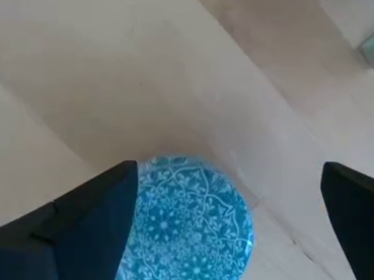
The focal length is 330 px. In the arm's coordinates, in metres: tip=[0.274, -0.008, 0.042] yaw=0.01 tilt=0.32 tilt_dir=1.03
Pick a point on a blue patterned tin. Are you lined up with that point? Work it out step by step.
Blue patterned tin: at (188, 228)
Going straight down, the gripper lands at: (205, 147)
Offset right in the image ≈ -0.015 m
Offset up in the image ≈ -0.020 m
Image right, in the arm's axes = (cos(yaw), sin(yaw)) = (cos(0.01), sin(0.01)) = (1.000, 0.010)
Image up, in the arm's axes = (-sin(yaw), cos(yaw)) = (-0.010, 1.000)
Move = offset right * image right + offset up * image up = -0.015 * (1.000, 0.010) + (-0.020) * (-0.010, 1.000) = (-0.015, -0.020) m
Goal = tip + move = (0.274, -0.008) + (-0.015, -0.020) = (0.259, -0.028) m
Distance to move = sqrt((-0.015)^2 + (-0.020)^2) = 0.025 m
Lined up (within 0.02 m)? 0.025 >= 0.02, so no
